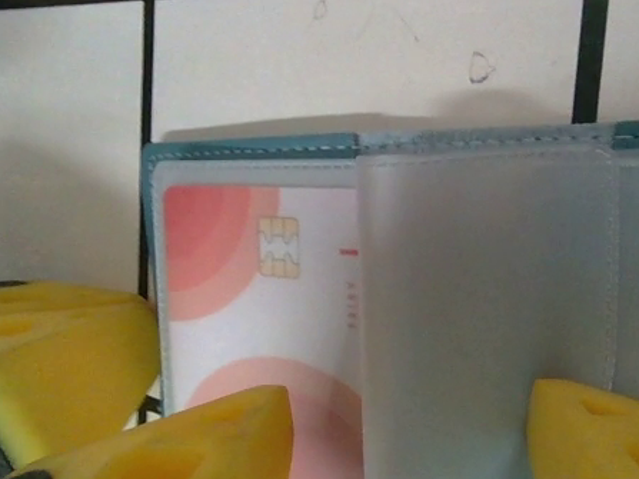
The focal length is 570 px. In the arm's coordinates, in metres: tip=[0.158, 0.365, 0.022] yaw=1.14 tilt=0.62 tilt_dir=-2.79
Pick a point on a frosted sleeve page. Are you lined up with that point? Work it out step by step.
Frosted sleeve page: pixel (483, 329)
Spot straight below the gripper: (409, 414)
Offset right in the image ≈ 0.014 m
Offset up in the image ≈ 0.016 m
Image right, in the arm's axes = (cos(yaw), sin(yaw)) = (cos(1.14), sin(1.14)) = (0.418, 0.909)
Image up, in the arm's axes = (-sin(yaw), cos(yaw)) = (-0.909, 0.418)
Move = offset right * image right + offset up * image up = 0.014 * (0.418, 0.909) + 0.016 * (-0.909, 0.418) = (-0.009, 0.019) m
New position = tip + move = (0.158, 0.365) + (-0.009, 0.019) = (0.149, 0.384) m
Length of the move = sqrt((-0.009)^2 + 0.019^2) = 0.021 m
Lined up (within 0.02 m)? 0.021 >= 0.02, so no
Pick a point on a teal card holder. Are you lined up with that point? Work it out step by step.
Teal card holder: pixel (248, 147)
Spot straight below the gripper: (409, 414)
Offset right in the image ≈ -0.037 m
Offset up in the image ≈ 0.046 m
Image right, in the arm's axes = (cos(yaw), sin(yaw)) = (cos(1.14), sin(1.14)) = (0.418, 0.909)
Image up, in the arm's axes = (-sin(yaw), cos(yaw)) = (-0.909, 0.418)
Move = offset right * image right + offset up * image up = -0.037 * (0.418, 0.909) + 0.046 * (-0.909, 0.418) = (-0.057, -0.014) m
New position = tip + move = (0.158, 0.365) + (-0.057, -0.014) = (0.101, 0.351) m
Length of the move = sqrt((-0.057)^2 + (-0.014)^2) = 0.059 m
Lined up (within 0.02 m)? 0.059 >= 0.02, so no
